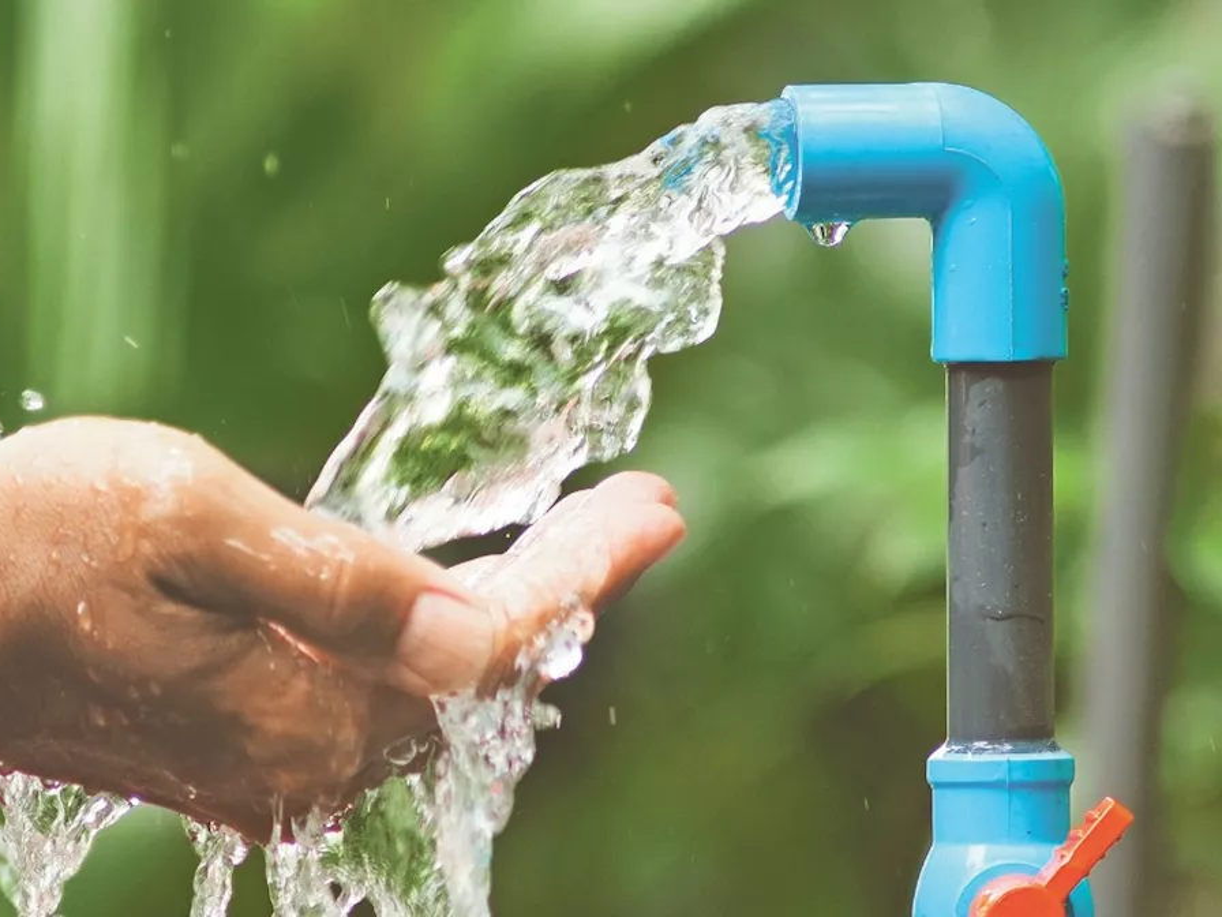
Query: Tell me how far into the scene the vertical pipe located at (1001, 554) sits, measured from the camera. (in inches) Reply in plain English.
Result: It's roughly 26.7 inches from the lens.
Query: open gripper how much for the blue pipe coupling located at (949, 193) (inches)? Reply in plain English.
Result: Probably around 2.2 inches.
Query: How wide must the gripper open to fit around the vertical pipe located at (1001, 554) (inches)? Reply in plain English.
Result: 0.9 inches
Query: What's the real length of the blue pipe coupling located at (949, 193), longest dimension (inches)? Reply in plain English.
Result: Approximately 3.1 inches.
